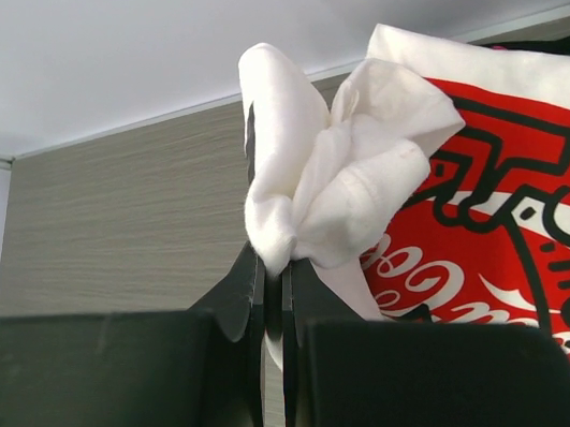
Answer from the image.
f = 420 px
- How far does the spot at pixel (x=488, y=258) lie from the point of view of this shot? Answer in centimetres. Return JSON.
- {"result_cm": 28.4}
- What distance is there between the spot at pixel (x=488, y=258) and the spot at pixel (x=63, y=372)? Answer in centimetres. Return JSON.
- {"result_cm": 29.6}
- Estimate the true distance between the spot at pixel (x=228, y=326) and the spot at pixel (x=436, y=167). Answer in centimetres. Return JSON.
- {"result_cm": 25.8}
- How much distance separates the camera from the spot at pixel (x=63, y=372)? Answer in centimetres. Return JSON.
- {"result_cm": 3.2}
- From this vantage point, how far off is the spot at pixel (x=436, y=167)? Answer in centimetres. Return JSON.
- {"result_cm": 29.5}
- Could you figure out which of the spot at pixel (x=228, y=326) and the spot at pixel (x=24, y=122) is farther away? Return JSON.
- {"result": "spot at pixel (x=24, y=122)"}
